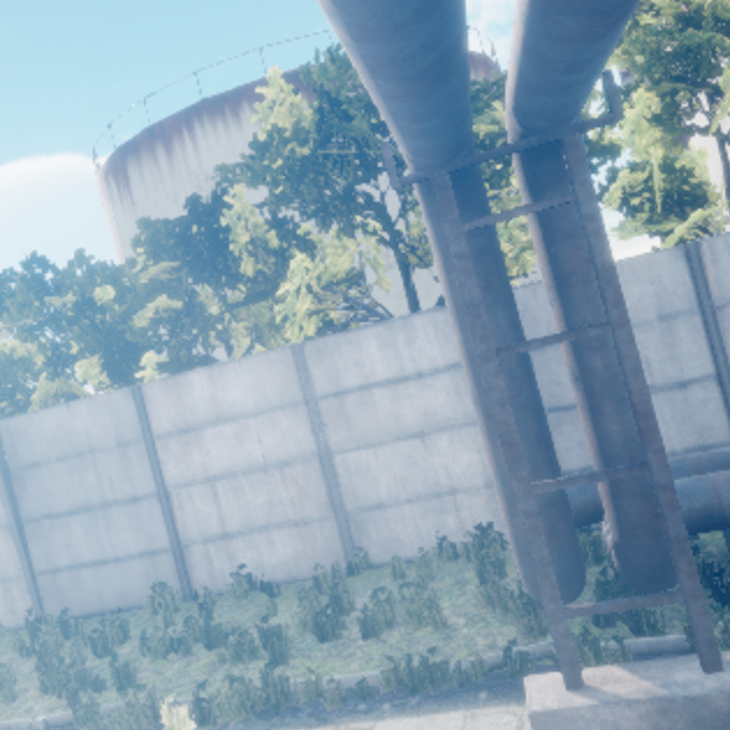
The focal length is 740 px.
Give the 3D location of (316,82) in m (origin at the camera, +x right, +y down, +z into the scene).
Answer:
(-0.91, -5.03, 12.89)

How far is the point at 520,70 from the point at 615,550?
14.0 feet

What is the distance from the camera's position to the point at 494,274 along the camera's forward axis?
644 cm

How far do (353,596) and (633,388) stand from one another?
21.0 ft

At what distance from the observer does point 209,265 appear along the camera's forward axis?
14.3 meters

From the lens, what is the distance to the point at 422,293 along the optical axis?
7671 centimetres

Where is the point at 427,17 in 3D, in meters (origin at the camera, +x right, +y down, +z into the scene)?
(0.22, -1.31, 2.77)

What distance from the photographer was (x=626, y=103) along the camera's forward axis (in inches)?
666

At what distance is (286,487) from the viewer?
1202cm

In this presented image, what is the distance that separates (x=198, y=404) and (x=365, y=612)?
4604mm

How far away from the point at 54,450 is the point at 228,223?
5.29 meters

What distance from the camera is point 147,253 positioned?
15.9m

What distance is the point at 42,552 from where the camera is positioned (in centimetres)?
1281

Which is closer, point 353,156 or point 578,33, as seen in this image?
point 578,33

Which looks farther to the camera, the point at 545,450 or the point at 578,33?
the point at 545,450

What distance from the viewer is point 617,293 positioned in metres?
5.79

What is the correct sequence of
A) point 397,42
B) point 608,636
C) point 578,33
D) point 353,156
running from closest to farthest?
point 397,42
point 578,33
point 608,636
point 353,156

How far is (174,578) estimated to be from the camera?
12.5 metres

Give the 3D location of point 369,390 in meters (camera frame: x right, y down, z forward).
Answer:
(0.01, 0.38, 11.67)

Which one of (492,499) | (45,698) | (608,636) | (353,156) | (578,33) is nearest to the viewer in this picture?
(578,33)

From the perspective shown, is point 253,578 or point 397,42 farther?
point 253,578

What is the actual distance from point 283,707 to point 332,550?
3975 mm

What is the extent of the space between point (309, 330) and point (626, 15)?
11305 millimetres
